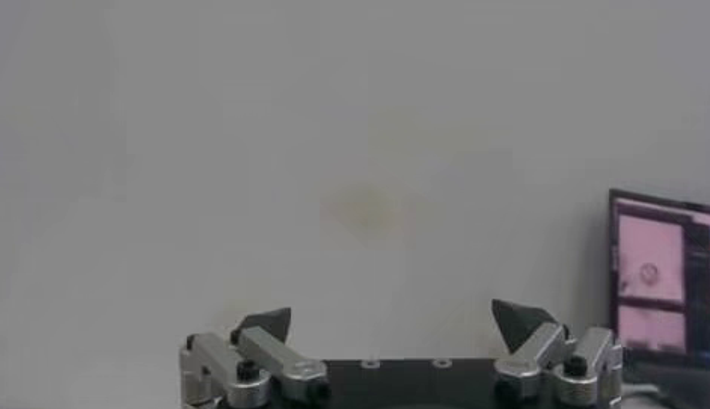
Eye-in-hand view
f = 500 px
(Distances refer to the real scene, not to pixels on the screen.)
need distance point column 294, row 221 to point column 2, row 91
~40.1 centimetres.

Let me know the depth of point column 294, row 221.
~68.2 centimetres.

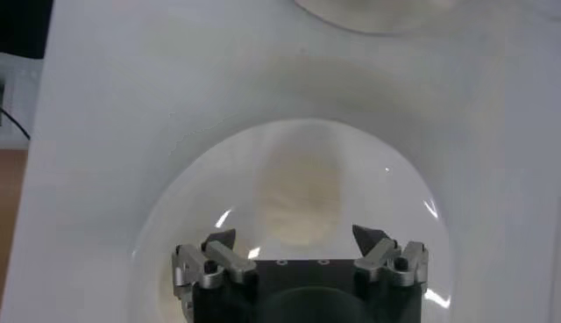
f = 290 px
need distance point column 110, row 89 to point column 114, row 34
~4.8 centimetres.

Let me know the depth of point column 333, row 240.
~29.0 centimetres.

